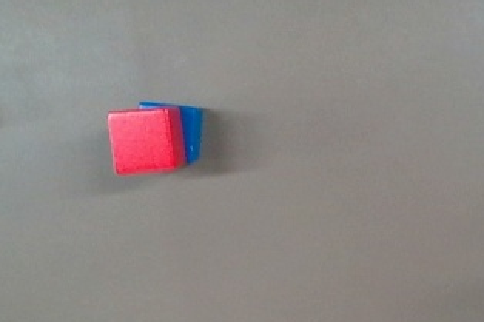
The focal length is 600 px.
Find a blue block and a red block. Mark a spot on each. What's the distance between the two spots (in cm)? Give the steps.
Blue block: at (191, 116), depth ~ 52.4 cm
Red block: at (147, 137), depth ~ 47.4 cm
Difference in the image plane ~ 3.8 cm
Depth difference = 52.4 - 47.4 = 5.0 cm
Total distance = sqrt(difference in the image plane**2 + depth difference**2) = sqrt(3.8**2 + 5.0**2) = 6.3 cm
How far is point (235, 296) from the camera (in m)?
0.599
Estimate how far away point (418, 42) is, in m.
0.546
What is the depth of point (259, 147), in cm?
56.7
